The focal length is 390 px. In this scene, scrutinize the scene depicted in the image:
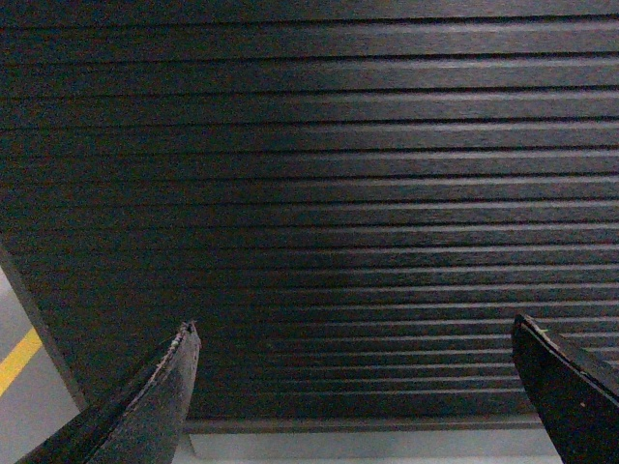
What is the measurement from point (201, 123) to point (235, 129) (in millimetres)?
26

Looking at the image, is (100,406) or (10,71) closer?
(100,406)

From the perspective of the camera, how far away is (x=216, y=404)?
0.460 metres

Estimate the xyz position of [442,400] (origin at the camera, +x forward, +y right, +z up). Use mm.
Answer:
(457, 147, -192)

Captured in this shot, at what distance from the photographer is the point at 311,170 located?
0.320 m

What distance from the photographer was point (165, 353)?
8.4 cm

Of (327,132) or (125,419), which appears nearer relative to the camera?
(125,419)

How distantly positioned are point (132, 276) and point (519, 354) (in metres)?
0.353

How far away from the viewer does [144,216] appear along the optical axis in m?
0.340

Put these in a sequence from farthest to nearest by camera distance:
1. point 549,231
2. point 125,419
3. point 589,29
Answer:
point 549,231
point 589,29
point 125,419

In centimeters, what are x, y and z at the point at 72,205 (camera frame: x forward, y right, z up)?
(33.2, -21.3, 2.9)

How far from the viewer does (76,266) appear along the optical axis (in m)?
0.358

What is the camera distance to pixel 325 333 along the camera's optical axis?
0.406m

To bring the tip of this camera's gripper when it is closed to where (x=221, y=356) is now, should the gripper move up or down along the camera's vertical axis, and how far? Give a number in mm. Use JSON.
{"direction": "down", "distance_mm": 105}

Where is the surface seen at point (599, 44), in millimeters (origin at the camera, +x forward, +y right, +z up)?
(276, 201, 140)

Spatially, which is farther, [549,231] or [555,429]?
[549,231]

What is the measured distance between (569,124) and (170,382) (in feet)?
1.125

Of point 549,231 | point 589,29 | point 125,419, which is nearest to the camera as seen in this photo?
point 125,419

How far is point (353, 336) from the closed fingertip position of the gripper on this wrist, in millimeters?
321

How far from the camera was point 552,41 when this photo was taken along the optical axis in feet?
0.903

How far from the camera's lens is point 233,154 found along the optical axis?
1.029ft

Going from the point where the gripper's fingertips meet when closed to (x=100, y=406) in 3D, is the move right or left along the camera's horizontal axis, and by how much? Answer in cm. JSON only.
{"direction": "left", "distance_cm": 4.9}

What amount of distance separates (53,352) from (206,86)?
333 millimetres

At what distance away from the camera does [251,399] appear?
17.98 inches

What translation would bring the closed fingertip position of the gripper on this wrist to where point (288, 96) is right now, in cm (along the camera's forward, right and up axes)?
(19.2, -3.1, 13.1)

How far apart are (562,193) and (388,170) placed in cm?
15.4

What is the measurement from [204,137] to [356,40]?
0.136m
